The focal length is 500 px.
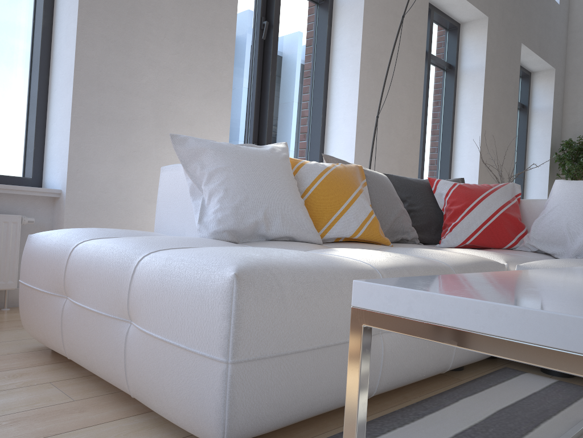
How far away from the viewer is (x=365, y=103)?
13.9 feet

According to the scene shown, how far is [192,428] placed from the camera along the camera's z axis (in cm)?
107

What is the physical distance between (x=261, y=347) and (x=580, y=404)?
3.67 feet

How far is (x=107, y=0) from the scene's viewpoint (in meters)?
2.65

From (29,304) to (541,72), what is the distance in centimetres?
786

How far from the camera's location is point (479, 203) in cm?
266

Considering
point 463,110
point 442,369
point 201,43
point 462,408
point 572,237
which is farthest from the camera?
point 463,110

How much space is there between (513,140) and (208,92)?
4.75 metres

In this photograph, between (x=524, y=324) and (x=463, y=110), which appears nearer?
(x=524, y=324)

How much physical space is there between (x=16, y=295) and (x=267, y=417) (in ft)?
6.47

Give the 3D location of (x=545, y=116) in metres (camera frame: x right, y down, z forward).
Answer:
(3.77, -1.53, 7.50)

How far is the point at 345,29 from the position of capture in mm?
4303

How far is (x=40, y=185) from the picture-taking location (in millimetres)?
2770

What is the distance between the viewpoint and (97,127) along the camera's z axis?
264cm

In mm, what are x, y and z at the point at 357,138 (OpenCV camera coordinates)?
(550, -668, 4188)

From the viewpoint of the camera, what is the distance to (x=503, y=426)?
4.33 ft

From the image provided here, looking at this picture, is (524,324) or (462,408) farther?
(462,408)

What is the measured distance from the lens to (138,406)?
133 centimetres

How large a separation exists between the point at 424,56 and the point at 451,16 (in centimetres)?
137

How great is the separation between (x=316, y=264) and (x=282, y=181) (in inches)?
31.0

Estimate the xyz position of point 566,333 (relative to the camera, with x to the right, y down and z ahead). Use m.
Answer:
(0.25, 0.10, 0.45)

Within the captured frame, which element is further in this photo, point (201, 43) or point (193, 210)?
point (201, 43)

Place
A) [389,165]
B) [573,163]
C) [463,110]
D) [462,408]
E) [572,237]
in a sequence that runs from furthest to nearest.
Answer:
[573,163] > [463,110] > [389,165] > [572,237] > [462,408]
